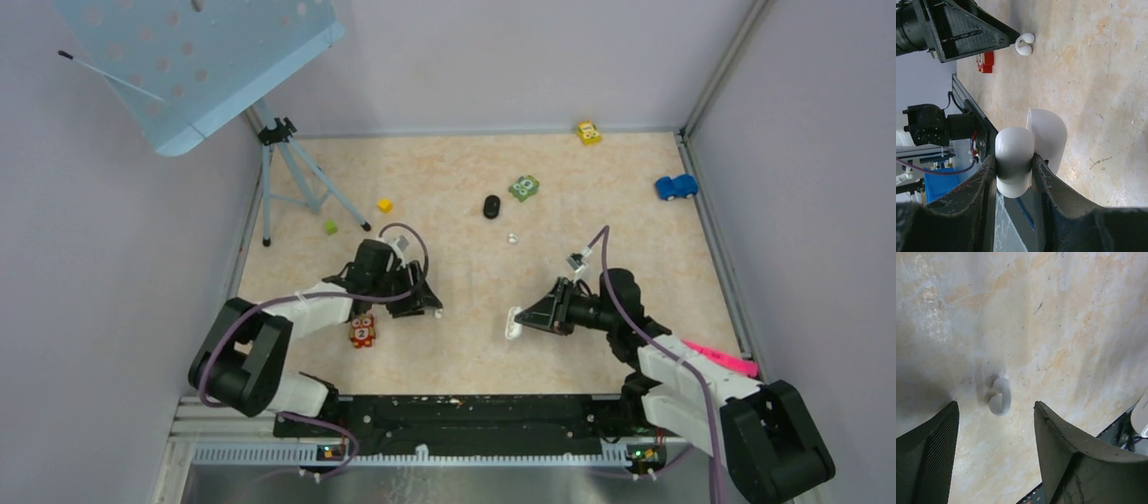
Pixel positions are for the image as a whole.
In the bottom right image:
Question: I'd like to know the width of the white earbud seen at [1000, 397]. In cm, please.
Answer: about 1.4 cm

Question: What's the depth of the white earbud seen at [1000, 397] in this frame? In cm, please.
Answer: about 16.9 cm

Question: Determine the length of the white earbud seen at [1000, 397]. In cm, please.
Answer: about 2.7 cm

